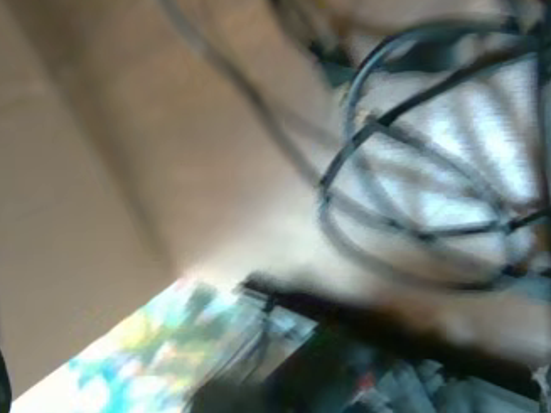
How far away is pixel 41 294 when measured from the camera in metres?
0.890

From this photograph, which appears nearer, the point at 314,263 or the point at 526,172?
the point at 526,172

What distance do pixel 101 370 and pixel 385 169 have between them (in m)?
2.669

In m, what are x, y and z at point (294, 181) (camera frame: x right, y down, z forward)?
(0.014, -0.020, 0.422)

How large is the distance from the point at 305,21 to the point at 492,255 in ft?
0.538

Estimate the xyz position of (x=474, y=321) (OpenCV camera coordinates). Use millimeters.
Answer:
(124, 71, 343)

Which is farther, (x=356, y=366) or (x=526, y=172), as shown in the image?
(x=356, y=366)

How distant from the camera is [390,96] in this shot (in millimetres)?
284

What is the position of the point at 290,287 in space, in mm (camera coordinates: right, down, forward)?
(16, 81, 561)

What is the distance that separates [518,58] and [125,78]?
0.466 meters

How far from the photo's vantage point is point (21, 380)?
0.887 m

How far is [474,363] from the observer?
37.3 cm

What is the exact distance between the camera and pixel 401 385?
1.353 ft

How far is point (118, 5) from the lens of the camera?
1.624ft

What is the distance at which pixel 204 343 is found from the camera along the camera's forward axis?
2876mm

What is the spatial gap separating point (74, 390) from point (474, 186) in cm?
275.8

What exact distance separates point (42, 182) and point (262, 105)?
0.603m

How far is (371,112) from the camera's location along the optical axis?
30.4 cm

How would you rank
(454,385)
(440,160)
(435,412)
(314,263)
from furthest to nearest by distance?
(314,263), (435,412), (454,385), (440,160)

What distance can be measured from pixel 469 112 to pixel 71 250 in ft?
2.593

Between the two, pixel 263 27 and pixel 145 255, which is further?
pixel 145 255

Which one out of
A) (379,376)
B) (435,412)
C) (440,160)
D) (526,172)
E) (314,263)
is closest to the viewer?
(526,172)

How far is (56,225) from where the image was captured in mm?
891
